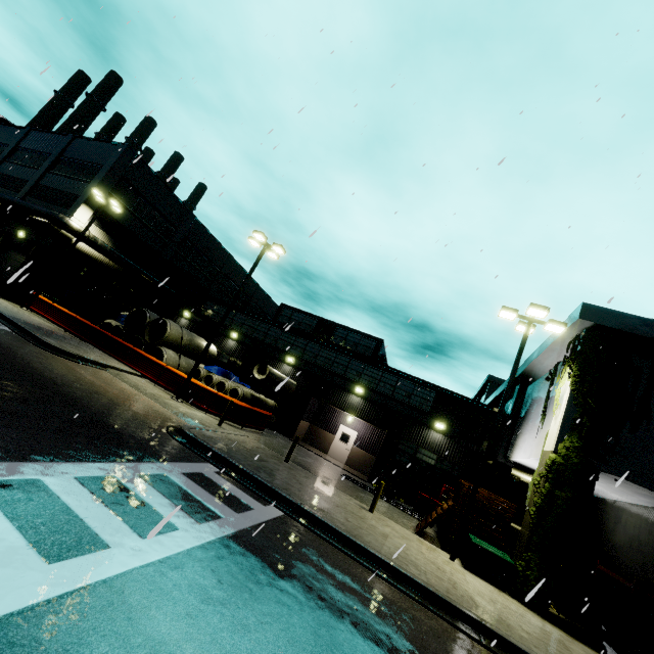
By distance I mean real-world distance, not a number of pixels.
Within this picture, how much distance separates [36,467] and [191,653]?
404 cm

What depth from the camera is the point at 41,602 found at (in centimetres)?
322

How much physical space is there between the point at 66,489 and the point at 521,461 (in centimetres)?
1995

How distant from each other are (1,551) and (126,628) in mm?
1629

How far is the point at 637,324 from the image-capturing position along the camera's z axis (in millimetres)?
11891

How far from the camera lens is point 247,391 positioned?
2103 centimetres

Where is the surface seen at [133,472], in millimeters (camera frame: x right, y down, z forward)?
(-4094, 3079, 6914)

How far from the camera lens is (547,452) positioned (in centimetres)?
1209

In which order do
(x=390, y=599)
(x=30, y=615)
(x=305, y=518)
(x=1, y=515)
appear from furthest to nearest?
1. (x=305, y=518)
2. (x=390, y=599)
3. (x=1, y=515)
4. (x=30, y=615)

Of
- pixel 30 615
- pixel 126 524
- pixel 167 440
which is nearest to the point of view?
pixel 30 615

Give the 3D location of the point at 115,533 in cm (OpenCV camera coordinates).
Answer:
(-306, 300, 475)

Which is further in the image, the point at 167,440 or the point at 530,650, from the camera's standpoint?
the point at 167,440

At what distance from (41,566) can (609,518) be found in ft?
69.1

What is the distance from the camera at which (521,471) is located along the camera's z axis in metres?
22.4

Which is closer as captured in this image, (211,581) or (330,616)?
(211,581)

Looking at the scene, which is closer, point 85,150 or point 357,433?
point 357,433

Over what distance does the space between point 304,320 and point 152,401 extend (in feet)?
58.4

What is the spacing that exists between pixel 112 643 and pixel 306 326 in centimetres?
2782

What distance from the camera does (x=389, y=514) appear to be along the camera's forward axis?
48.9 ft

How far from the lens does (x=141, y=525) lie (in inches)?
206

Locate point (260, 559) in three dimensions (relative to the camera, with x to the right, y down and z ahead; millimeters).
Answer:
(-1223, 4246, 5973)

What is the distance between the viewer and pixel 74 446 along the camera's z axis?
6789 mm

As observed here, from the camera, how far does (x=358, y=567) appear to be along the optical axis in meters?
7.73
